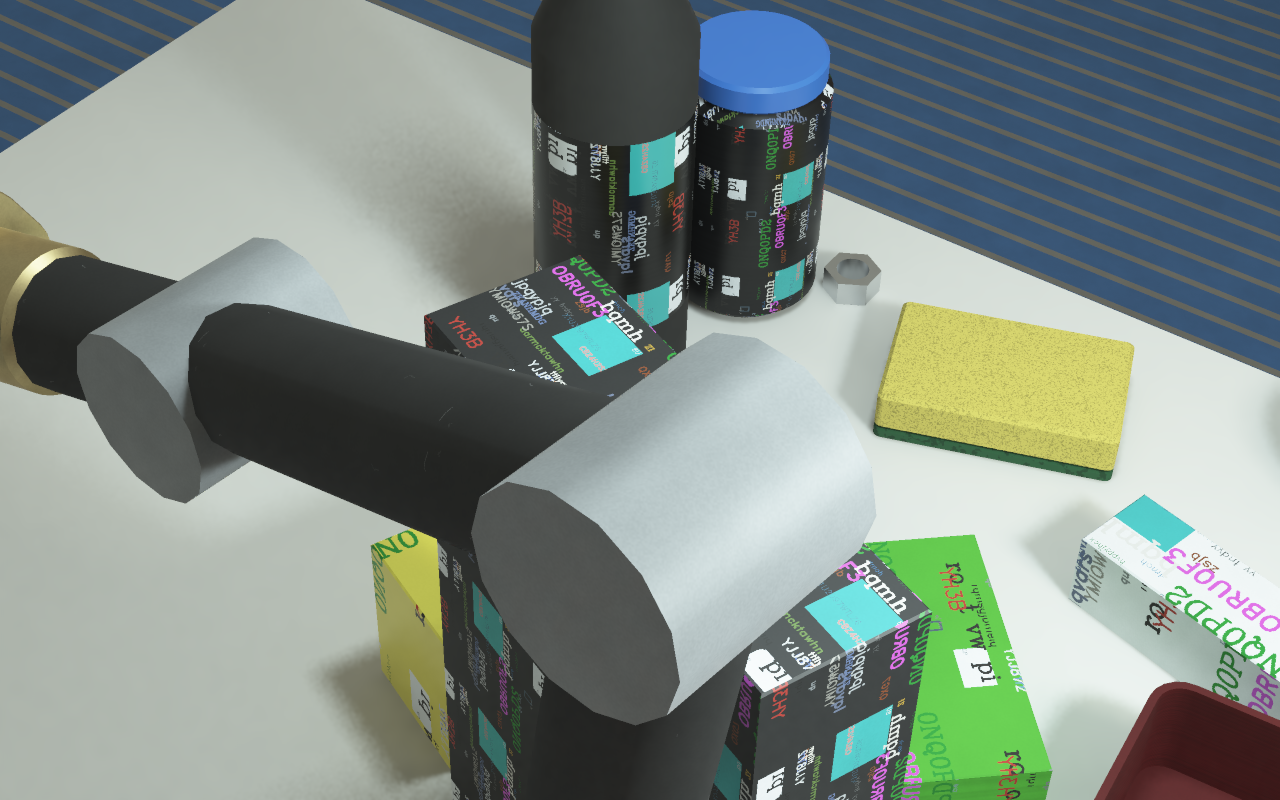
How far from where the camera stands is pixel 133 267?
114.0 cm

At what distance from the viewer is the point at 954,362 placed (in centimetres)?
105.8

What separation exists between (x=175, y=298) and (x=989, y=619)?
0.37m

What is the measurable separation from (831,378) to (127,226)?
0.38m

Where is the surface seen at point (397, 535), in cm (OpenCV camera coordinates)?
(-9.9, 5.5, 89.3)

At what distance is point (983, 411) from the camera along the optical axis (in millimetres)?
1032

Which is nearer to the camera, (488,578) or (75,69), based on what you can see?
(488,578)

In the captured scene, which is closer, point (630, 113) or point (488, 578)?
point (488, 578)

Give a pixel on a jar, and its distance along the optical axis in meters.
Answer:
(758,162), 1.047 meters

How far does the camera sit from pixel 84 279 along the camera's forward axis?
697mm

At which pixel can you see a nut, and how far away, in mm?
[851, 279], 1124 mm

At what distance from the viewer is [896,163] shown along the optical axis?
232.6 cm

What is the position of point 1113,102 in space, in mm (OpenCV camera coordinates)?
(522, -328, 2418)

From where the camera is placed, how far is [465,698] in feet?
2.68

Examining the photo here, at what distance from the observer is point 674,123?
38.56 inches

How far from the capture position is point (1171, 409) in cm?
107.7

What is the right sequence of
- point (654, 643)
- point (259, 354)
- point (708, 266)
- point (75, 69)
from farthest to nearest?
point (75, 69), point (708, 266), point (259, 354), point (654, 643)

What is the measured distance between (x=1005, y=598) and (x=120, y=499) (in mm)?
408

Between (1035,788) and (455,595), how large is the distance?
0.763 feet
